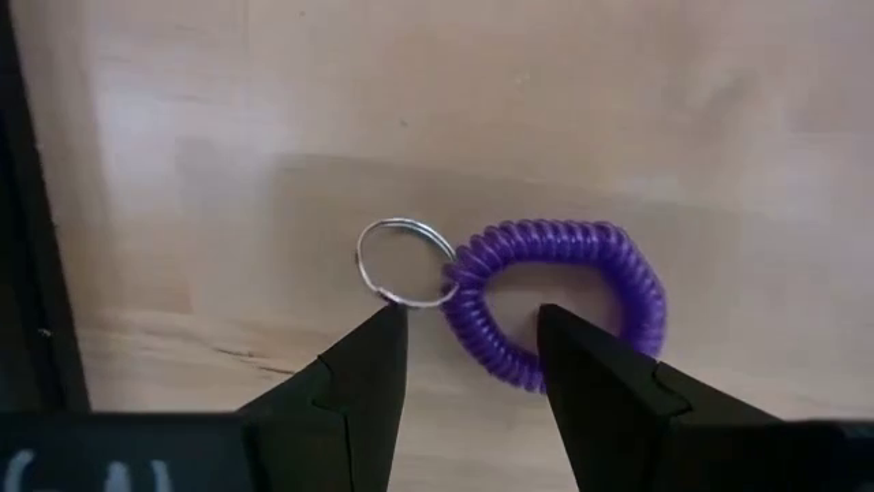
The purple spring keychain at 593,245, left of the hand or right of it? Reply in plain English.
Should be right.
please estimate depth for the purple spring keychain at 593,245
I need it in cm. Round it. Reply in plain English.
10 centimetres from the camera.
